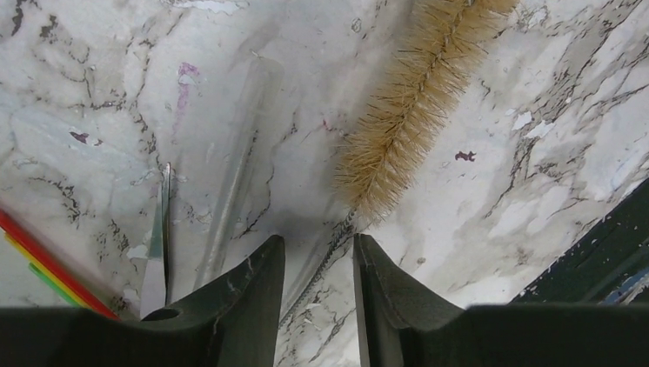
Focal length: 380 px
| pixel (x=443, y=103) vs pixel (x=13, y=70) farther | Pixel (x=443, y=103). |
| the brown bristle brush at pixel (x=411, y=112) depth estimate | 0.136m. |
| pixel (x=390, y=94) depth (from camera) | 0.131m. |
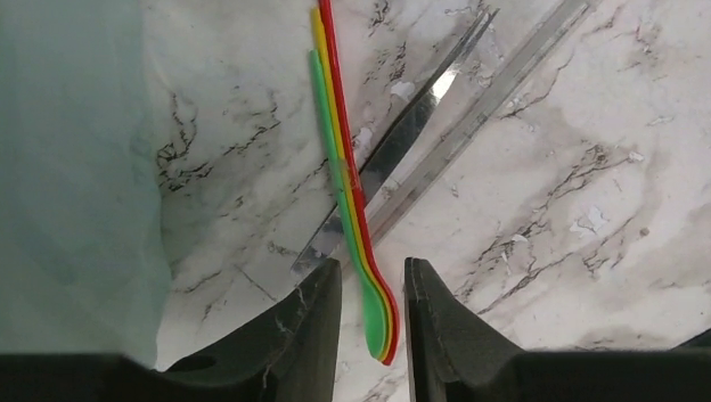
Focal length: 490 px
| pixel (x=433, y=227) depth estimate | 0.192m. |
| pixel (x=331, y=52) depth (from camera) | 0.162m. |
